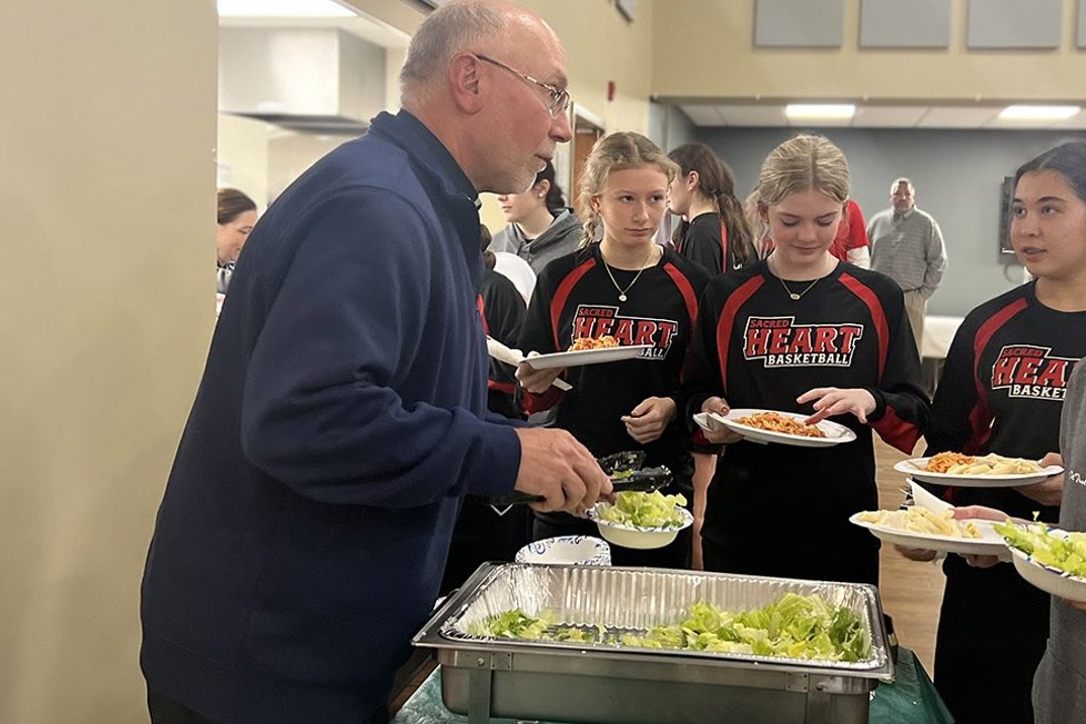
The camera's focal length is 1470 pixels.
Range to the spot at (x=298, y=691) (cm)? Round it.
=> 167 cm.
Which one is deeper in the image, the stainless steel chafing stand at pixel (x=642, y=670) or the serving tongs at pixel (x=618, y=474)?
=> The serving tongs.
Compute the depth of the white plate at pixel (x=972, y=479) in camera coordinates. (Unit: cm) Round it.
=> 212 cm.
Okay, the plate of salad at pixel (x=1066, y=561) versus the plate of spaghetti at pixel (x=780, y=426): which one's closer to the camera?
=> The plate of salad.
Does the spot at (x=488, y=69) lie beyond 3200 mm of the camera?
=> No.
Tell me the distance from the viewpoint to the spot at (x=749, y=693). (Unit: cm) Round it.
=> 156 cm.
